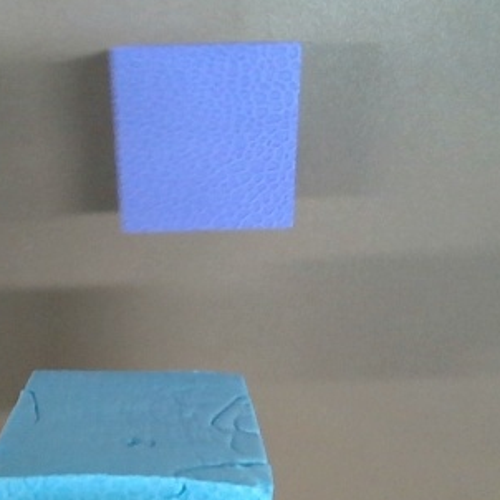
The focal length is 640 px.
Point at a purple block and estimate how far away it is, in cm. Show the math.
Pixel: (204, 134)
Opposite edges: (204, 45), (210, 231)
Apparent size = sqrt((210 - 204)^2 + (231 - 45)^2) = 186 px
True size: about 5.9 cm
Depth = focal length * true size / apparent size = 640 * 5.9 / 186 = 20.3 cm
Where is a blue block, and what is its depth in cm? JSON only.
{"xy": [129, 490], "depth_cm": 12.4}
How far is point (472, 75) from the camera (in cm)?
25.4
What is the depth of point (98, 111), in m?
0.259
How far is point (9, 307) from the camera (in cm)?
29.7
